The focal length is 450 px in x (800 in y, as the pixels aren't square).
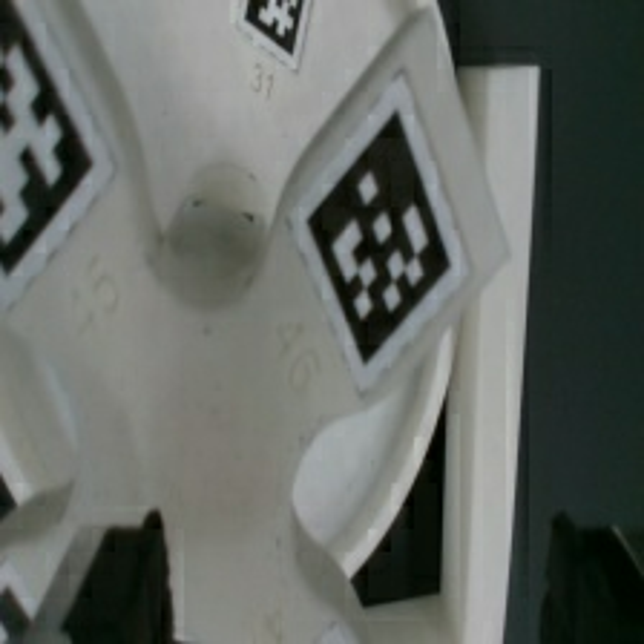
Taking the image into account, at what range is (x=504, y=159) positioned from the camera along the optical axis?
0.581ft

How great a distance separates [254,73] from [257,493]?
0.387ft

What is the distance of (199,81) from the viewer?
0.590 feet

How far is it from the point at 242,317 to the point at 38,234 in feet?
0.118

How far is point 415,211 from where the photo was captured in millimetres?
83

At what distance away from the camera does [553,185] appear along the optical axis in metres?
0.215

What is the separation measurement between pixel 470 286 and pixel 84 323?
0.237ft

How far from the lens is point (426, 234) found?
85 millimetres

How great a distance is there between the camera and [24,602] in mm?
91

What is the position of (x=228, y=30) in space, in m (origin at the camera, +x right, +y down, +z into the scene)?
(-0.038, -0.063, 0.178)

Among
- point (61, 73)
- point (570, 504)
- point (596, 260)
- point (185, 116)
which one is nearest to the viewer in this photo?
point (61, 73)

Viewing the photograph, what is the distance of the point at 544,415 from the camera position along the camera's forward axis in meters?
0.237

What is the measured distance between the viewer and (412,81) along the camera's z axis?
3.12 inches

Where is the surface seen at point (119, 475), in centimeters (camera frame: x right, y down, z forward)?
(-4.1, 1.8, 9.0)

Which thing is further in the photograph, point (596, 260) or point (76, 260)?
point (596, 260)

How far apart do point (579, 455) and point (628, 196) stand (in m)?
0.079

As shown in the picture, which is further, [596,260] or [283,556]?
[596,260]

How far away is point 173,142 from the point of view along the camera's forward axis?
18.2 cm

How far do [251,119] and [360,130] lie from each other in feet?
0.377

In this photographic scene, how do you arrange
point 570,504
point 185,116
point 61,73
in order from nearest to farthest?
point 61,73
point 185,116
point 570,504

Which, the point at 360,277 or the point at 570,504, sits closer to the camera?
the point at 360,277

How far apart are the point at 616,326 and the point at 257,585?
0.708ft

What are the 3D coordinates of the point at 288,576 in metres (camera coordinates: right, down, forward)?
(-0.008, 0.031, 0.095)
